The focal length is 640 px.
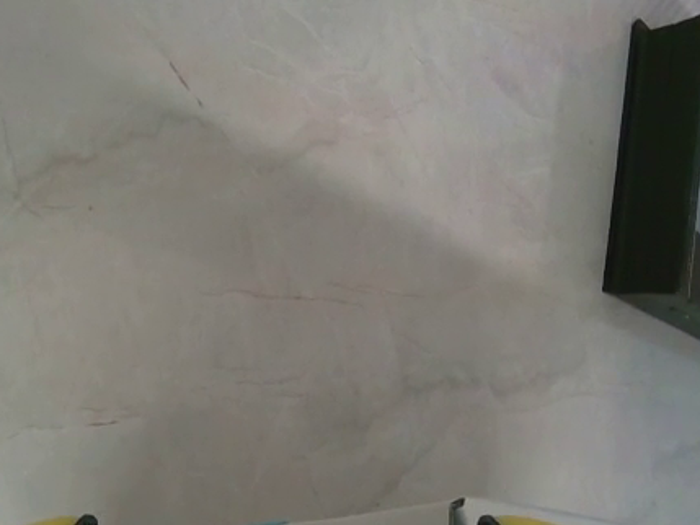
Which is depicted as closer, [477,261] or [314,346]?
[314,346]

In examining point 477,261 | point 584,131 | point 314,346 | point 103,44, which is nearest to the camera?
point 103,44

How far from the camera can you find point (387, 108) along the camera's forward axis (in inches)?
11.01

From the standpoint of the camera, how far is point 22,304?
172 millimetres

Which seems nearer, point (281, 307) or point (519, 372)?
point (281, 307)

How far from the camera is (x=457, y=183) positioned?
1.016 ft

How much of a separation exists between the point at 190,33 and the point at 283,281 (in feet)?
0.299

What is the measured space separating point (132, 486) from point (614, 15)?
39.5 cm

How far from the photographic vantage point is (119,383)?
0.190m

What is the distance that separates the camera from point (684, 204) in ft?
1.261

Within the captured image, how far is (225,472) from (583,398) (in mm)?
241

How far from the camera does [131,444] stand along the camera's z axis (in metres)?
0.191

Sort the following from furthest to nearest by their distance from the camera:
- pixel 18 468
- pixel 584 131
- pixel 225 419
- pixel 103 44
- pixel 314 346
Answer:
pixel 584 131
pixel 314 346
pixel 225 419
pixel 103 44
pixel 18 468

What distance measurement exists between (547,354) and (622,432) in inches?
3.95

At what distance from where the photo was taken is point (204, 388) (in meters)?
0.211

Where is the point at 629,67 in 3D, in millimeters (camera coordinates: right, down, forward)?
(174, -122, 431)

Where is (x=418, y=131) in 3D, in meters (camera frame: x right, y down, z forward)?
(0.030, -0.057, 0.292)

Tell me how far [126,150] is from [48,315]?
0.187ft

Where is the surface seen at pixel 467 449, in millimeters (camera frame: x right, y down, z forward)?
(55, 89, 304)

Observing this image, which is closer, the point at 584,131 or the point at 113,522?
the point at 113,522

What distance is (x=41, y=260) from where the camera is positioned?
0.177 metres

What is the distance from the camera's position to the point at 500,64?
1.106 feet

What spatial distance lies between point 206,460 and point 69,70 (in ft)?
0.430
